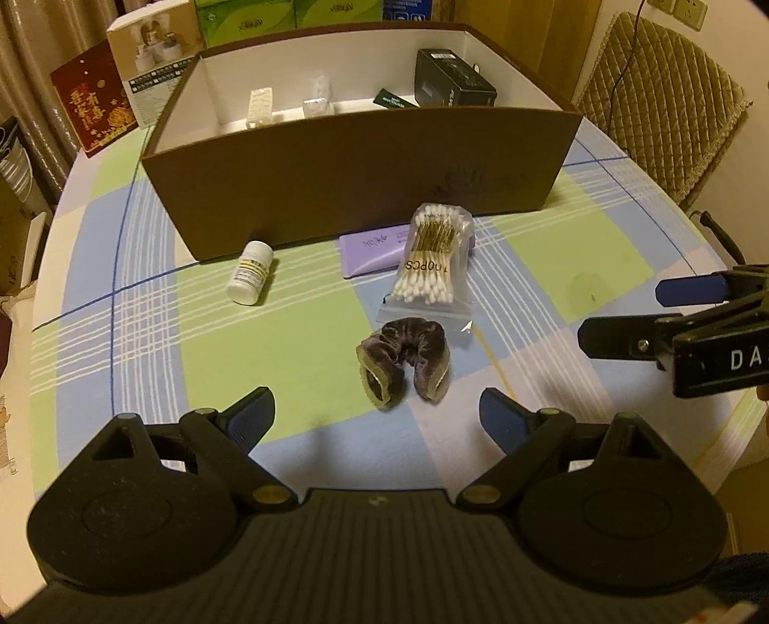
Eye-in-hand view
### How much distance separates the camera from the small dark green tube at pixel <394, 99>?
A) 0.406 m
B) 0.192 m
A)

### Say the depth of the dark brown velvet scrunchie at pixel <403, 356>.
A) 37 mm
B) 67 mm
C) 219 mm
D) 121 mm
C)

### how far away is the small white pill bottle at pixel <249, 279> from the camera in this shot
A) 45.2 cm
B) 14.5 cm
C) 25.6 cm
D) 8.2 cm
C)

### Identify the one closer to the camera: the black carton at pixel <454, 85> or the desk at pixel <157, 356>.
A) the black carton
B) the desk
B)

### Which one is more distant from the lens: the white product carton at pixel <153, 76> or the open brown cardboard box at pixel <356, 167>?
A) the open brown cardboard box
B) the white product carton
B)

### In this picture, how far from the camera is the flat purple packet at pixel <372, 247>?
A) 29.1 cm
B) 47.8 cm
A)

